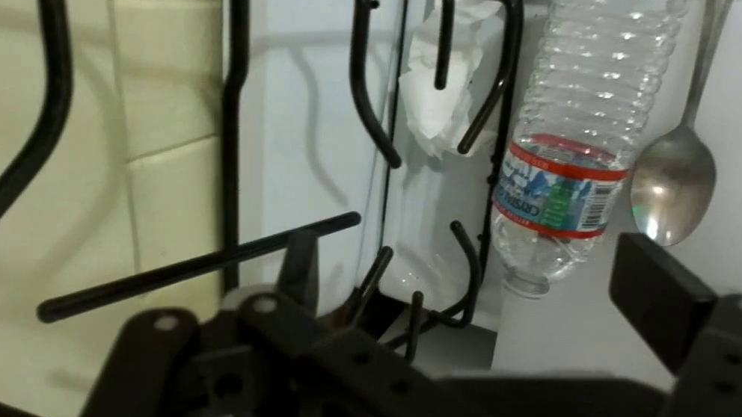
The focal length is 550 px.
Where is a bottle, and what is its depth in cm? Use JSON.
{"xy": [620, 2], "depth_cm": 27.8}
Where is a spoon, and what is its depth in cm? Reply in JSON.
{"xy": [673, 172], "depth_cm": 30.4}
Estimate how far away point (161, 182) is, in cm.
31.0
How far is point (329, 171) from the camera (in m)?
0.36
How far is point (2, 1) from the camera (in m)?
0.20
